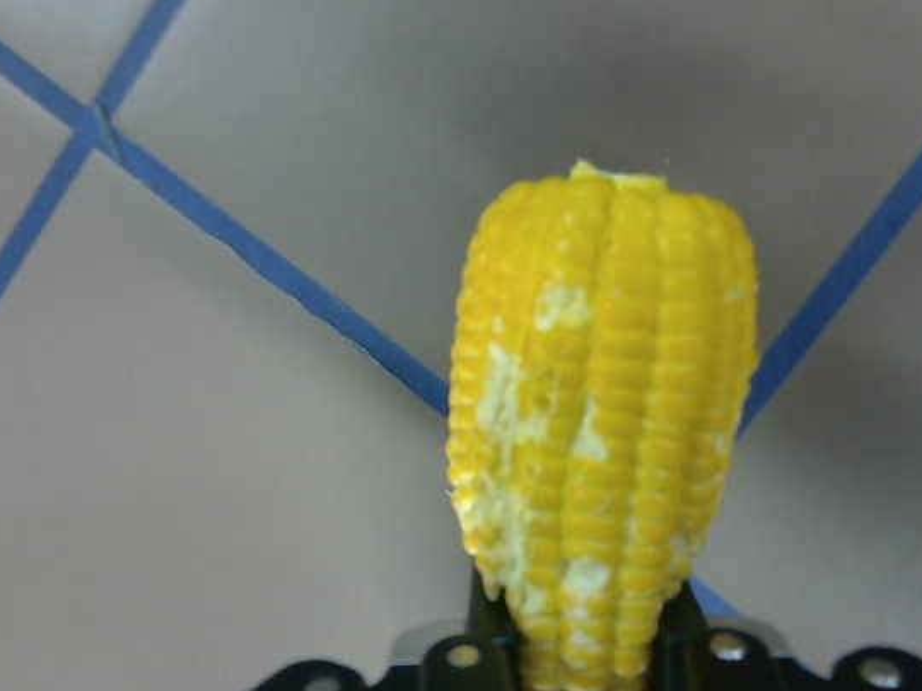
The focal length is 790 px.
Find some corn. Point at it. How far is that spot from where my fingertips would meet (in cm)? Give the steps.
Where the fingertips would meet: at (571, 585), depth ~ 16.0 cm
Corn: at (605, 345), depth ~ 11.3 cm
Ahead = object depth - fingertip depth = 11.3 - 16.0 = -4.7 cm
Right of the fingertips ~ 0.1 cm
Down from the fingertips ~ -5.1 cm
Total distance = sqrt(ahead**2 + right**2 + down**2) = sqrt((-4.7)**2 + 0.1**2 + (-5.1)**2) = 6.9 cm
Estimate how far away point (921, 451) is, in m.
0.249
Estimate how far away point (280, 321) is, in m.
0.279
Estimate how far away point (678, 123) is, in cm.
25.6
